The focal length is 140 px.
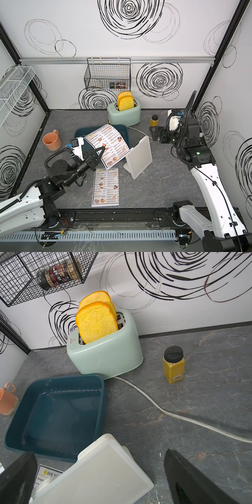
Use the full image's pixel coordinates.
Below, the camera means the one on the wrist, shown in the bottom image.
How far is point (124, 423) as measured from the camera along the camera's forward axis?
42.5 cm

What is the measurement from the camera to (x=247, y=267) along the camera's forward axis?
1.360 feet

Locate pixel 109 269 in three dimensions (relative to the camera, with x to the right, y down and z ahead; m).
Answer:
(-0.054, -0.321, 0.445)

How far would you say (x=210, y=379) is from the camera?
43.6 cm

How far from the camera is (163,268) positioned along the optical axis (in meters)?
0.43

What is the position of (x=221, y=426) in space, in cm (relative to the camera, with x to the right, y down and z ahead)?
(21.6, 10.4, 37.4)

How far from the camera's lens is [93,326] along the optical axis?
385mm

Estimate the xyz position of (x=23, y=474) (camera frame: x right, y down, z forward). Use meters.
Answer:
(-0.058, 0.051, 0.070)

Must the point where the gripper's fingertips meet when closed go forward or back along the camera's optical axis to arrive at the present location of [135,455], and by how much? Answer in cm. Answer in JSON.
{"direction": "forward", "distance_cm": 28.2}

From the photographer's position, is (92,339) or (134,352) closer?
(92,339)

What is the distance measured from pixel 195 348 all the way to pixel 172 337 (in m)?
0.09

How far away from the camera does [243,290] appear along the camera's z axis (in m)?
0.46

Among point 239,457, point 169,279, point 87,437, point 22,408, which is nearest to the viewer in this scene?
point 239,457

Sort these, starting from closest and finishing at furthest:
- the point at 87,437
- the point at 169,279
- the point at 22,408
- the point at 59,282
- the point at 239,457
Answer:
the point at 59,282 < the point at 239,457 < the point at 87,437 < the point at 169,279 < the point at 22,408

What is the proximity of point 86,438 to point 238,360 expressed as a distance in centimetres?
47.5

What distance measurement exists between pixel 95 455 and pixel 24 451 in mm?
330

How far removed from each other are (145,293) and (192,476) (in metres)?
0.52

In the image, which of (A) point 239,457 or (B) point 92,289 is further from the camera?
(B) point 92,289

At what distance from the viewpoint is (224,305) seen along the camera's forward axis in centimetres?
49.3

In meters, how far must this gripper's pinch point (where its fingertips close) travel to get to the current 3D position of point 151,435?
0.33

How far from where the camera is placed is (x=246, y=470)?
327 millimetres

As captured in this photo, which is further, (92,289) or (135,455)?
(92,289)

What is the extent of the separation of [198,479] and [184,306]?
0.53 m

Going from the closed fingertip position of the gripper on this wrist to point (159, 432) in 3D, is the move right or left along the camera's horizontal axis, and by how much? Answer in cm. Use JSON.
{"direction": "right", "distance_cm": 10.0}

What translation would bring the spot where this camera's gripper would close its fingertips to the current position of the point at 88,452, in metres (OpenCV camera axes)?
(-0.038, 0.051, 0.105)

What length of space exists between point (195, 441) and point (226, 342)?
29.5cm

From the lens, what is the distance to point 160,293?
48.7 cm
